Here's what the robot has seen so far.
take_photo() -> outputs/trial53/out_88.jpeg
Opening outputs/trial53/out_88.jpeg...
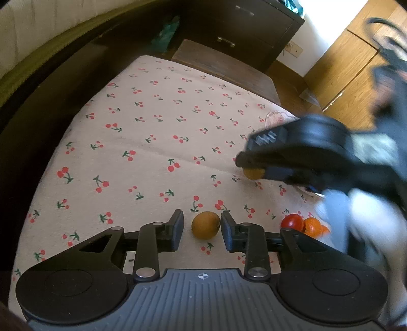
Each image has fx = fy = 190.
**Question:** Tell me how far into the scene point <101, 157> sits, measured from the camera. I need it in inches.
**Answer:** 6.5

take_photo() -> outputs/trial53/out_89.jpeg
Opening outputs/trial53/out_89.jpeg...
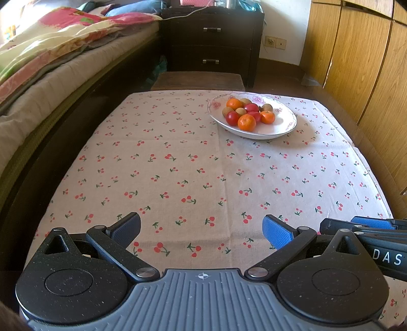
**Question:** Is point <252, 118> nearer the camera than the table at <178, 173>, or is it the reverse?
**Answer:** table at <178, 173>

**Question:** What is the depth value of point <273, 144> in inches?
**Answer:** 13.3

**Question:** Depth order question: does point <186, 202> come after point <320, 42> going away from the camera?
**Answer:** Nope.

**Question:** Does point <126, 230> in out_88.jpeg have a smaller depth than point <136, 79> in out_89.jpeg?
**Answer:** Yep.

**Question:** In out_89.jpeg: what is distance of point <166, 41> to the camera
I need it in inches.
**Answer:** 34.1

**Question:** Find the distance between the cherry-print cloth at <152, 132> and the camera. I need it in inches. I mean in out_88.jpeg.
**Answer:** 8.4

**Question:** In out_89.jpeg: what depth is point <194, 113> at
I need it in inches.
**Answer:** 16.4

